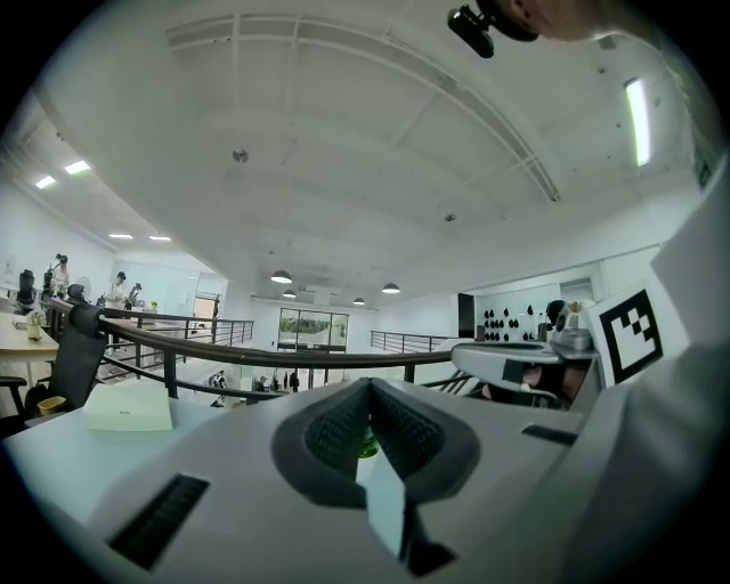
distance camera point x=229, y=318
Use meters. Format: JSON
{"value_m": 4.713}
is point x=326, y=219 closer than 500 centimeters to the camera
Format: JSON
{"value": true}
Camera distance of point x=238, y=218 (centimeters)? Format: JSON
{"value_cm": 350.9}
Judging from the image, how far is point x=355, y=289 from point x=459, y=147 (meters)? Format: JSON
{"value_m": 6.477}
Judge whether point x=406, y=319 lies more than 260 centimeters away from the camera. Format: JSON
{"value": true}
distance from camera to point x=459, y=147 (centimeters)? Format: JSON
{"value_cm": 181.4}
